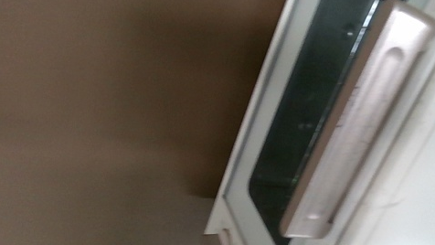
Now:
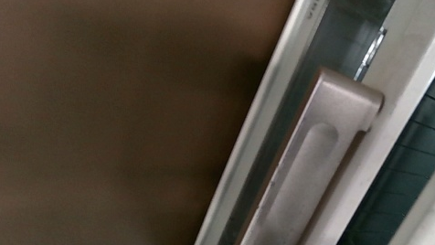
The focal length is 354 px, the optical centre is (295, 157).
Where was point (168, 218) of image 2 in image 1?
[199, 159]
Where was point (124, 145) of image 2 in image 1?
[158, 84]
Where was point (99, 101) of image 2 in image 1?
[135, 41]
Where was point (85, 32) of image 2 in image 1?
out of view
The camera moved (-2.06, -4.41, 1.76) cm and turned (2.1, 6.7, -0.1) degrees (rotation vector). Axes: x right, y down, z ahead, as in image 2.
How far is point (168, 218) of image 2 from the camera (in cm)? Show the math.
In image 1: (199, 159)
Lens distortion: small
Without the rotation = (199, 159) rotated by (-2.1, -6.7, 0.1) degrees = (153, 172)
Shift in y = 172 − 218 = -46 px
Pixels from centre = 172 − 157 = 15 px
Depth = (focal length × move down − pixels from centre × move ahead) / shift = (354 × (-4.41) − 15 × 1.76) / (-46) = (-1561.14 − 26.4) / (-46) = -1587.54 / (-46) = 34.5 cm
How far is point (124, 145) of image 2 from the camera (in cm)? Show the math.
In image 1: (158, 84)
Lens distortion: small
Without the rotation = (158, 84) rotated by (-2.1, -6.7, 0.1) degrees = (109, 94)
Shift in y = 94 − 145 = -51 px
Pixels from centre = 94 − 157 = -63 px
Depth = (focal length × move down − pixels from centre × move ahead) / shift = (354 × (-4.41) − (-63) × 1.76) / (-51) = (-1561.14 − (-110.88)) / (-51) = -1450.26 / (-51) = 28.4 cm
